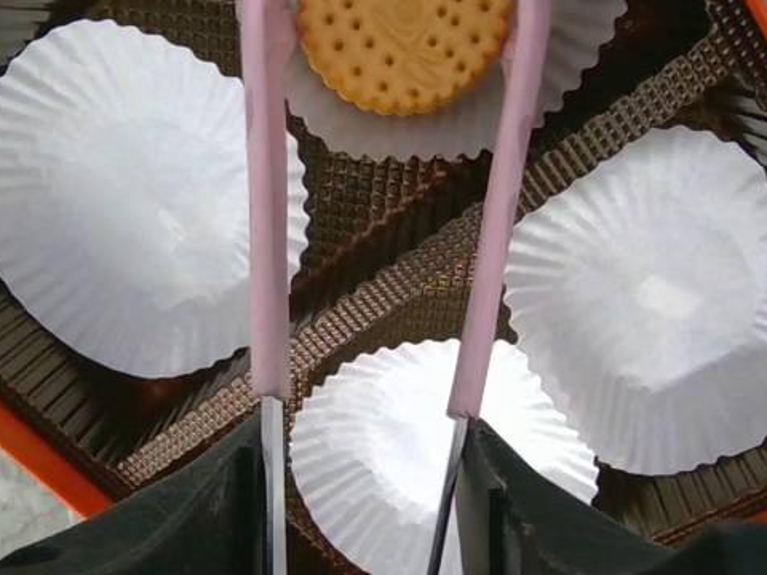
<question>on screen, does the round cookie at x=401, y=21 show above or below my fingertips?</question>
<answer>above</answer>
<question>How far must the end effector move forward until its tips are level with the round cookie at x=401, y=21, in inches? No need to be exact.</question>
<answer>2 in</answer>
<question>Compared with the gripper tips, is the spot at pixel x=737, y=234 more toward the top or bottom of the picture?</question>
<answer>top</answer>
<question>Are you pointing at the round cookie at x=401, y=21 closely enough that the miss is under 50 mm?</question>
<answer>no</answer>
